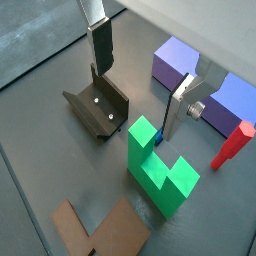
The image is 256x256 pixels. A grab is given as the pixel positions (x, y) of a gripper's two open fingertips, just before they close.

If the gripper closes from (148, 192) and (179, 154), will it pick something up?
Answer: Yes

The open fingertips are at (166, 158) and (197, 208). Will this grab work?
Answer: Yes

